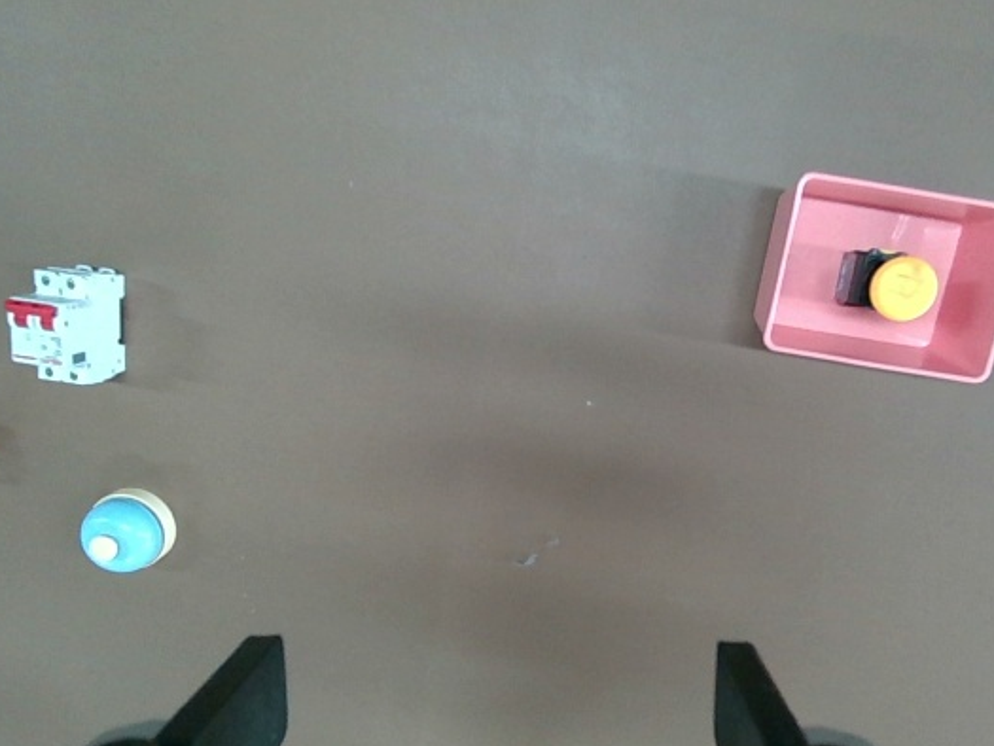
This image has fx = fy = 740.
In the wrist camera image, what side-to-side and up-down translation aligns the tool tip with the yellow button? I need it in inches. Answer in a sentence.
Aiming the tool tip at the yellow button without moving forward requires 8.8 inches to the right and 3.7 inches up.
Find the distance between the yellow button and the camera. I need it in inches. Answer in a sentence.
The estimated depth of the yellow button from the camera is 17.1 inches.
